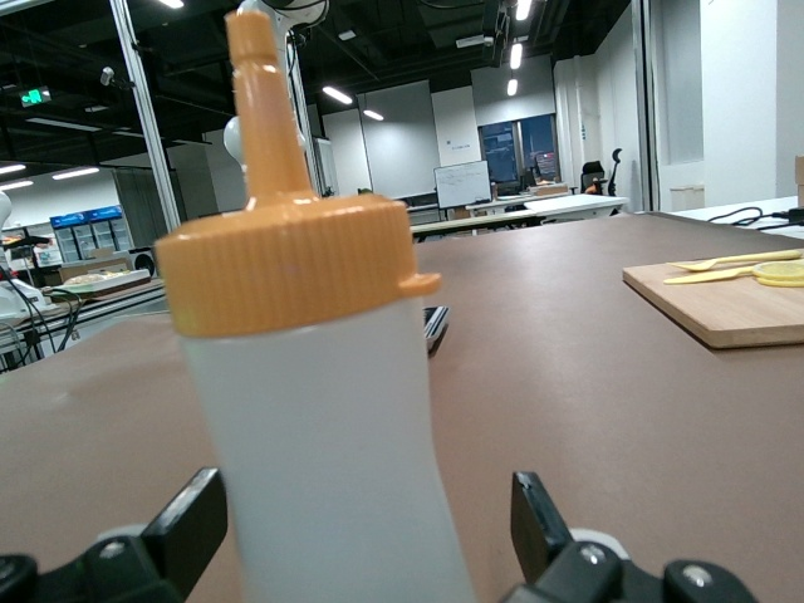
What lateral and vertical jog brings the TCP onto the line toward the bottle at (322, 415)?
=> Left by 6 millimetres and up by 46 millimetres
Depth estimate for the bottle at (322, 415), please.
=> 94 millimetres
